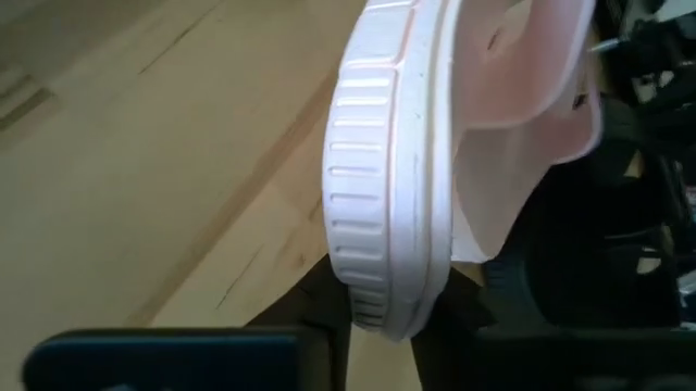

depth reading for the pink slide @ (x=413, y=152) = 6.8 cm.
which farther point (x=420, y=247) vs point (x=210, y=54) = Point (x=210, y=54).
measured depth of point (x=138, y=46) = 11.7 cm.
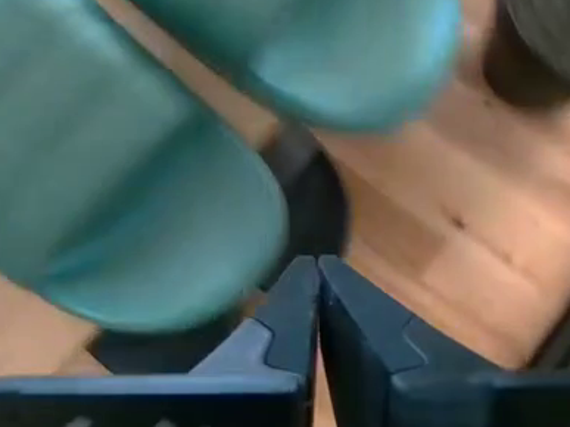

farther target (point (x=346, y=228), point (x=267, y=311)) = Point (x=346, y=228).
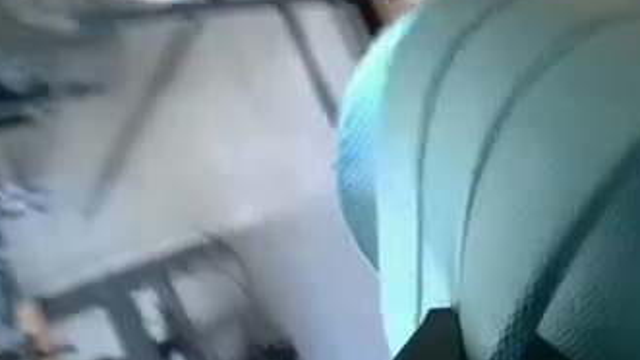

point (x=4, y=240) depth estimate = 437.1 cm.
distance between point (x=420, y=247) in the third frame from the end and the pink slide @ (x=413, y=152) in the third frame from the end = 1.8 cm.
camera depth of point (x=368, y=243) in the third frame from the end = 7.0 cm.
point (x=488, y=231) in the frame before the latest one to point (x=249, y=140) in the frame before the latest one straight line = 18.2 cm.
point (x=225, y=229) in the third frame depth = 291.9 cm.
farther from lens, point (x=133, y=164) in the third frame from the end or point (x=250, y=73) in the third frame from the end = Point (x=250, y=73) in the third frame from the end.
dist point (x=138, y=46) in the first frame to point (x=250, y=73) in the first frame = 3.9 cm.
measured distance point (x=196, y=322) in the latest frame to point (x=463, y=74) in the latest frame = 300.3 cm.
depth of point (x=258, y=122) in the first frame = 14.1 cm.
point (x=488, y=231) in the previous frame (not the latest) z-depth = 33.7 cm.
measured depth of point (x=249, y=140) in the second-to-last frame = 35.2 cm.
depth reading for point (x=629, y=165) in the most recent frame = 7.1 cm.
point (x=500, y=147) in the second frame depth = 34.2 cm.
